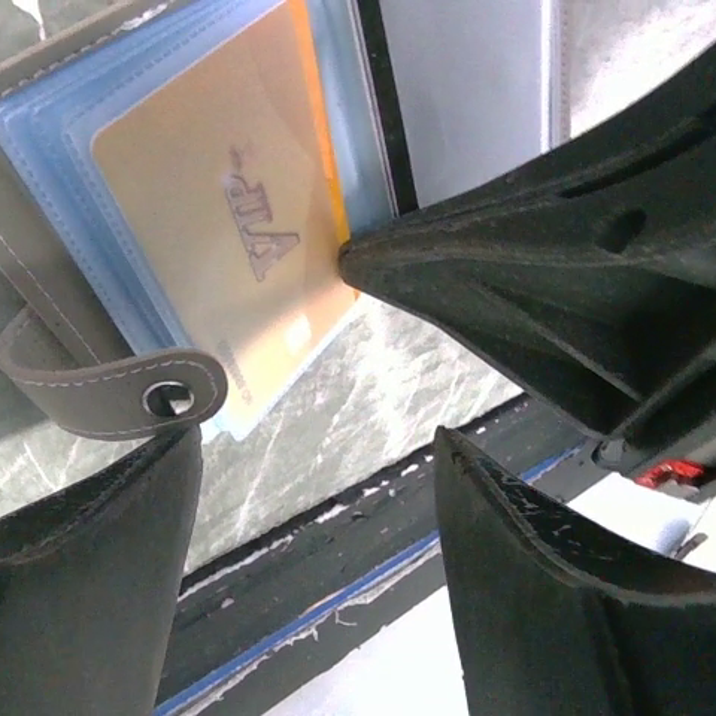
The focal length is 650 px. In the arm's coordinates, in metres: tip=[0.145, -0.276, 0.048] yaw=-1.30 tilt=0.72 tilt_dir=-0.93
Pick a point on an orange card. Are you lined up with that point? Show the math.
Orange card: pixel (220, 196)
Where the gripper would land if lowered straight down: (258, 386)
Offset right in the image ≈ -0.005 m
Offset up in the image ≈ 0.052 m
Image right, in the arm's axes = (cos(yaw), sin(yaw)) = (cos(-1.30), sin(-1.30)) = (0.267, -0.964)
Image up, in the arm's axes = (-sin(yaw), cos(yaw)) = (0.964, 0.267)
Move = offset right · image right + offset up · image up = -0.005 · (0.267, -0.964) + 0.052 · (0.964, 0.267) = (0.049, 0.019) m
Target = tip + move = (0.145, -0.276) + (0.049, 0.019) = (0.194, -0.257) m
Length of the move = √(0.049² + 0.019²) = 0.053 m
Lined up (within 0.02 m)? 0.053 ≥ 0.02, so no
